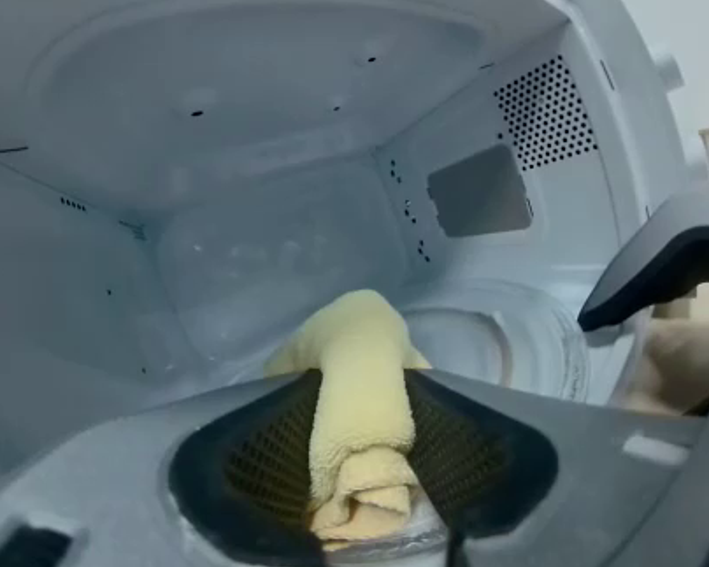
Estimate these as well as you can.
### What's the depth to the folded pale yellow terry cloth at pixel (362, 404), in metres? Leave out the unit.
0.099

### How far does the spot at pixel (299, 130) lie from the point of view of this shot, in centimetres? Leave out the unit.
19.9

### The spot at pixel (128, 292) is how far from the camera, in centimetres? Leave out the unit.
18.0

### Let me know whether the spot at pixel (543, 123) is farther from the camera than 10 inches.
no

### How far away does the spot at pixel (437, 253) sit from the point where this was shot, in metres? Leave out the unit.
0.293

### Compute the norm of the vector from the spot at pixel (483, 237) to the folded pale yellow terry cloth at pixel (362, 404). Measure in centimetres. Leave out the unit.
19.2

